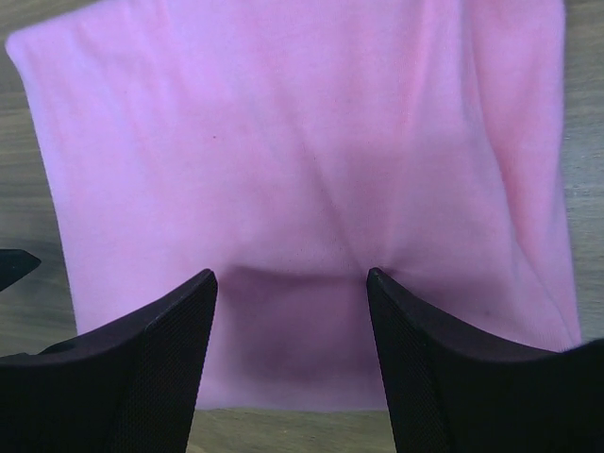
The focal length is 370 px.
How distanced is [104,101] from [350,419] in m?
0.189

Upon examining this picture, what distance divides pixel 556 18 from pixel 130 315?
160 mm

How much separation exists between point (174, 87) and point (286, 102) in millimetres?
54

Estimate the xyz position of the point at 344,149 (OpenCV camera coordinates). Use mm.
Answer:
(16, -31, 145)

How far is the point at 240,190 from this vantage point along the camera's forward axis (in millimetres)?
158

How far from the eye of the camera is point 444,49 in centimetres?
12.9

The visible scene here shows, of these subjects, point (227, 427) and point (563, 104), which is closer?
point (563, 104)

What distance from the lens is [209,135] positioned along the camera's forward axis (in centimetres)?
16.3

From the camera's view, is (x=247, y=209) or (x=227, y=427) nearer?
(x=247, y=209)

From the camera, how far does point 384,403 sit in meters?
0.154

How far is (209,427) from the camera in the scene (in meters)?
0.201

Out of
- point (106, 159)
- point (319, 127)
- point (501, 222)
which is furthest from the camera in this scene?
point (106, 159)

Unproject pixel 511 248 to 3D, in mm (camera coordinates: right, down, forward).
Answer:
(72, 7, 128)

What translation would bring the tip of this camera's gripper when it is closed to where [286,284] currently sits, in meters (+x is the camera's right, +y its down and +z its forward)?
(-0.002, 0.004, 0.008)

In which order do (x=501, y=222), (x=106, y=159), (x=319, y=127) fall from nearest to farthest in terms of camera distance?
(x=501, y=222)
(x=319, y=127)
(x=106, y=159)

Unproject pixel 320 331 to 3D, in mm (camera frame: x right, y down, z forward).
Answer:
(7, 44, 157)

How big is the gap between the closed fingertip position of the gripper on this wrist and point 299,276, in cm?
0.7

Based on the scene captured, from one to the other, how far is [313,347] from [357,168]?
7.7 cm

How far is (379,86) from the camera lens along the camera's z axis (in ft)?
0.461

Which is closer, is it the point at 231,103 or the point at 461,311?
the point at 461,311

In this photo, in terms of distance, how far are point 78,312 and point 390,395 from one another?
0.529 feet

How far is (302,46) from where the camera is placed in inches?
5.84

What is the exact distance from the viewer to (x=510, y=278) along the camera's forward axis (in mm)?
129

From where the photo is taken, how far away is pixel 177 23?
162mm

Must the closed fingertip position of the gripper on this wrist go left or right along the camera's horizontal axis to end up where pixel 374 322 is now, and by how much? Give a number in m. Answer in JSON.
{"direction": "right", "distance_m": 0.032}

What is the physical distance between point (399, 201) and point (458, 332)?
6.5 centimetres

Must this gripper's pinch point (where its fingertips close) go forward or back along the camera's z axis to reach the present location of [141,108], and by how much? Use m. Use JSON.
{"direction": "forward", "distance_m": 0.022}
